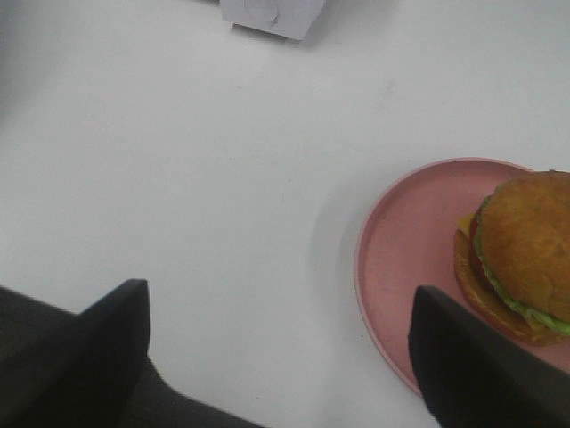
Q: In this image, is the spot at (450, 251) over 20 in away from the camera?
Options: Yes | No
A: No
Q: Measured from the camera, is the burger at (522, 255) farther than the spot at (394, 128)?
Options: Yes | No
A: No
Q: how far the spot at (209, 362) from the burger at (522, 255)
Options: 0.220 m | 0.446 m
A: 0.220 m
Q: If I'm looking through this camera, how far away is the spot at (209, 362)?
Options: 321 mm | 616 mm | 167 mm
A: 321 mm
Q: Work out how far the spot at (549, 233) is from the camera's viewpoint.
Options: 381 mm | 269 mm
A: 269 mm
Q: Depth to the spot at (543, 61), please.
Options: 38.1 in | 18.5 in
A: 18.5 in
